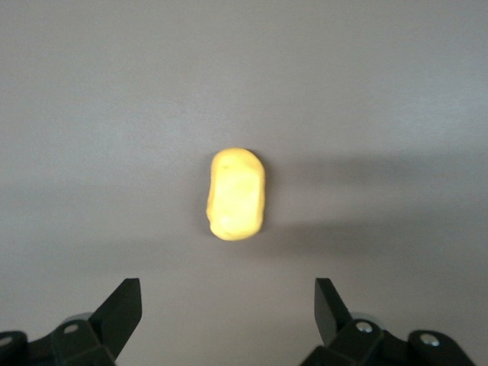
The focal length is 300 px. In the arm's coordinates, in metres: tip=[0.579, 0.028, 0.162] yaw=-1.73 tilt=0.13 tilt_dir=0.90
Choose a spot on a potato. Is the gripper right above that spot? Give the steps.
Potato: pixel (236, 194)
Spot straight below the gripper: (253, 238)
Offset right in the image ≈ -0.011 m
Offset up in the image ≈ 0.052 m
Image right, in the arm's axes = (cos(yaw), sin(yaw)) = (cos(-1.73), sin(-1.73)) = (-0.159, -0.987)
Image up, in the arm's axes = (-sin(yaw), cos(yaw)) = (0.987, -0.159)
Move = offset right × image right + offset up × image up = -0.011 × (-0.159, -0.987) + 0.052 × (0.987, -0.159) = (0.053, 0.003) m
Goal = tip + move = (0.579, 0.028) + (0.053, 0.003) = (0.632, 0.031) m
Distance to move = √(0.053² + 0.003²) = 0.053 m
Lined up (within 0.02 m)? 0.053 ≥ 0.02, so no
